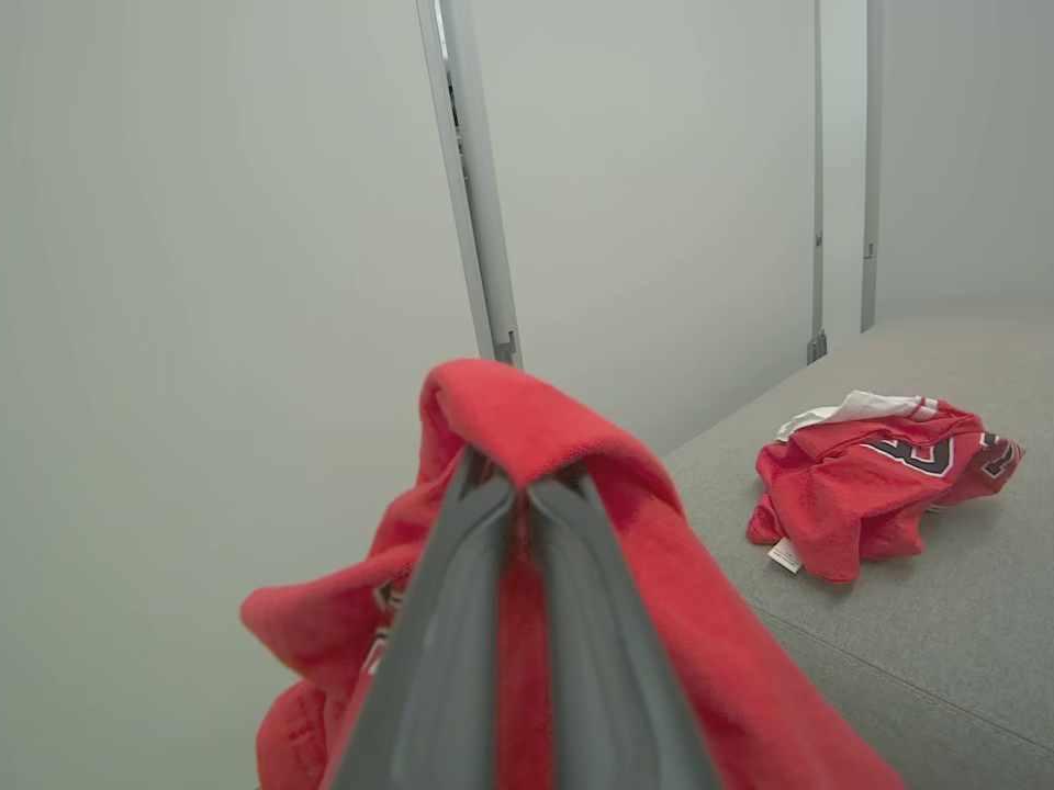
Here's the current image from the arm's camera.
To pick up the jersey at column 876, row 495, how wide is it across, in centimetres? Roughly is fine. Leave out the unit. 14
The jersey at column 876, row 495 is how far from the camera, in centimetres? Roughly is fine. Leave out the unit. 42
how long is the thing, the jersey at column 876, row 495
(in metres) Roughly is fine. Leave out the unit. 0.19
